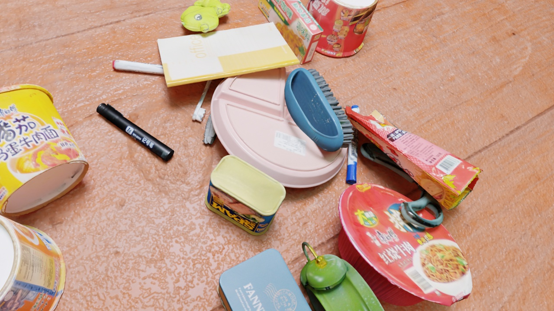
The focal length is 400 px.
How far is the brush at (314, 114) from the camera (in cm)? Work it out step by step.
Edge pixels: (292, 71), (339, 148)
Real size parallel to the image plane ≈ 13.4 cm
Apparent size = √((339 - 292)² + (148 - 71)²) = 90 px
Depth = focal length × real size / apparent size = 400 × 13.4 / 90 = 59.6 cm
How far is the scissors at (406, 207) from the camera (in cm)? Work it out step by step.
Edge pixels: (360, 146), (439, 225)
Real size parallel to the image plane ≈ 16.8 cm
Apparent size = √((439 - 360)² + (225 - 146)²) = 112 px
Depth = focal length × real size / apparent size = 400 × 16.8 / 112 = 60.0 cm
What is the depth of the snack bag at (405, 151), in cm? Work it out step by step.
Edge pixels: (345, 111), (475, 184)
Real size parallel to the image plane ≈ 22.6 cm
Apparent size = √((475 - 345)² + (184 - 111)²) = 149 px
Depth = focal length × real size / apparent size = 400 × 22.6 / 149 = 60.7 cm
